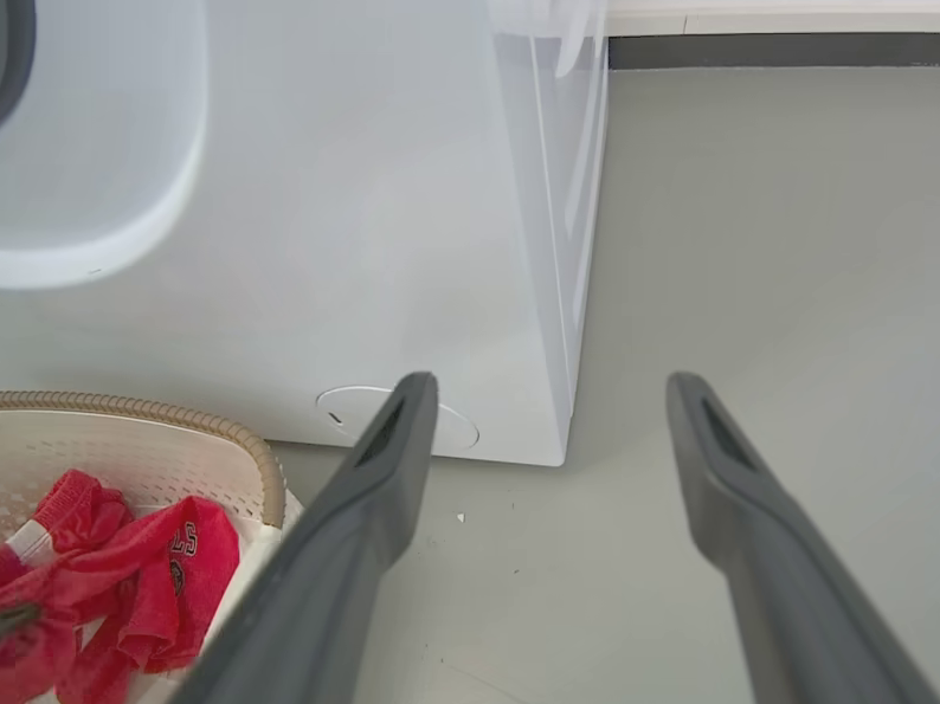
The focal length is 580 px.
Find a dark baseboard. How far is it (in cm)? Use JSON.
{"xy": [779, 47], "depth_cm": 74.0}
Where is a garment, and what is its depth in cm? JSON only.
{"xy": [133, 574], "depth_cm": 41.1}
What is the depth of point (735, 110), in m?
0.72
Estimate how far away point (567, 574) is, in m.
0.44
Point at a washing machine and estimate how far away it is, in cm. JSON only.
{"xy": [195, 163], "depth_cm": 22.7}
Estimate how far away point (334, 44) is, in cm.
17.6
